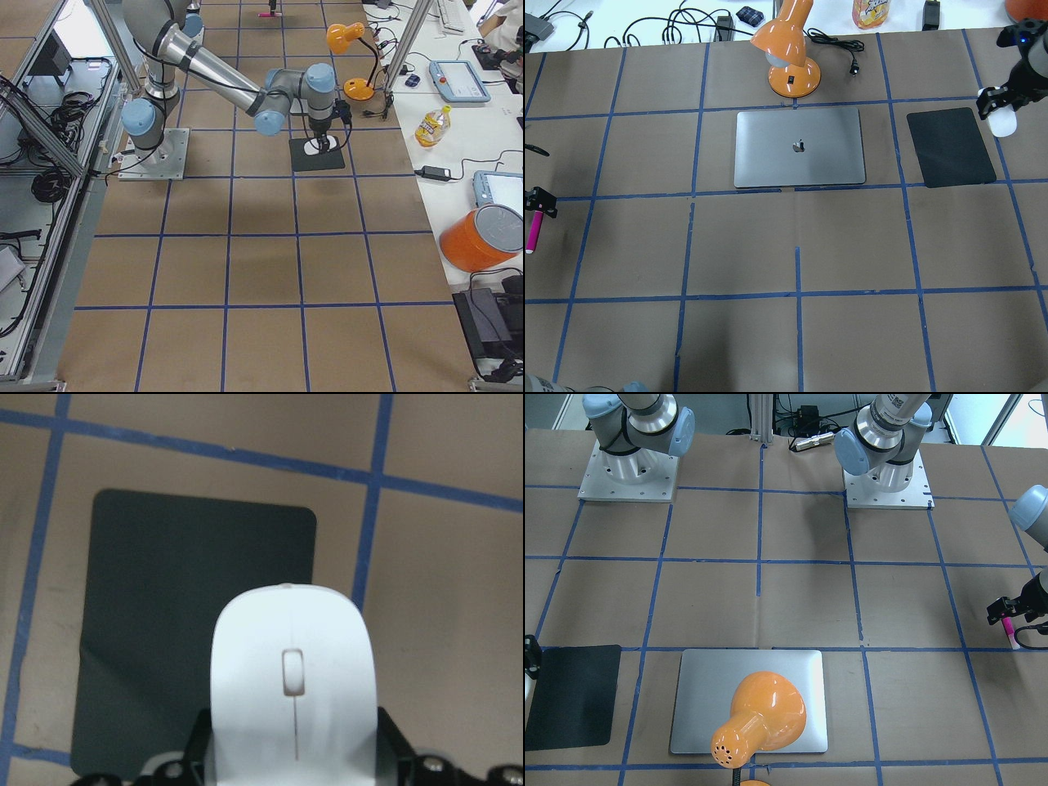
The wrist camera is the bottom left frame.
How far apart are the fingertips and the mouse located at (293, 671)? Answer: 3.9cm
